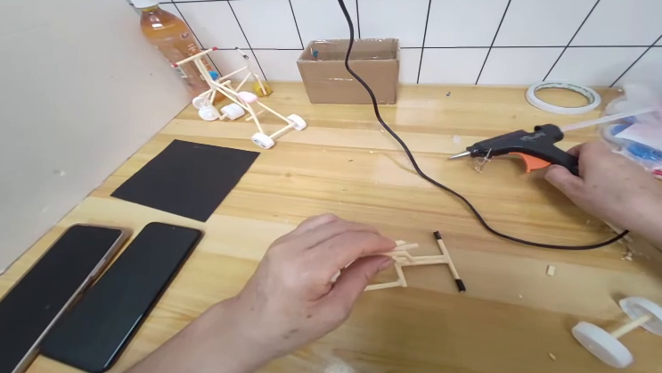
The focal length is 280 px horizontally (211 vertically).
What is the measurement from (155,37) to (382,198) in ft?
1.411

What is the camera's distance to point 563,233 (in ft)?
0.929

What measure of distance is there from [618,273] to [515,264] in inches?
3.38

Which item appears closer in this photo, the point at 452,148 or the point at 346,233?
the point at 346,233

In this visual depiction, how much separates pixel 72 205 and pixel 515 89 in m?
0.685

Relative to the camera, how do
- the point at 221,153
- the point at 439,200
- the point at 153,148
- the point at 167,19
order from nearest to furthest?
the point at 439,200, the point at 167,19, the point at 153,148, the point at 221,153

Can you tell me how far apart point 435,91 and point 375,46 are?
0.142 m

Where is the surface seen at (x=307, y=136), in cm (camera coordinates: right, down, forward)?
(-3.4, -10.0, 41.1)

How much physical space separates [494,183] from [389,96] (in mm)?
229

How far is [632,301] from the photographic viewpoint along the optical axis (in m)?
0.231

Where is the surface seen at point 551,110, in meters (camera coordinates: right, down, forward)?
(0.325, -0.147, 0.380)

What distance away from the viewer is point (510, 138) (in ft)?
1.034

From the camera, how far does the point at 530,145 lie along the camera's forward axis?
30.0 cm

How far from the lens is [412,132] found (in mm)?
395

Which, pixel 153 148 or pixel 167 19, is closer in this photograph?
pixel 167 19

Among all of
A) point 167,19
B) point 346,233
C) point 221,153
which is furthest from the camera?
point 221,153

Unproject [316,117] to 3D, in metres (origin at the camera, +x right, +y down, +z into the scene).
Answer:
(-0.023, -0.151, 0.444)

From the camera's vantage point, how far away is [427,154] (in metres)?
0.363

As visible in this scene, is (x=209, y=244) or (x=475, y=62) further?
(x=475, y=62)

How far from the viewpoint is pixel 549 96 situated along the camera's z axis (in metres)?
0.399

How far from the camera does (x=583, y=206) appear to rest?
24.9 cm

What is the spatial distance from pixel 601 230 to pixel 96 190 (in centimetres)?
61.1

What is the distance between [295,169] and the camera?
0.378 metres
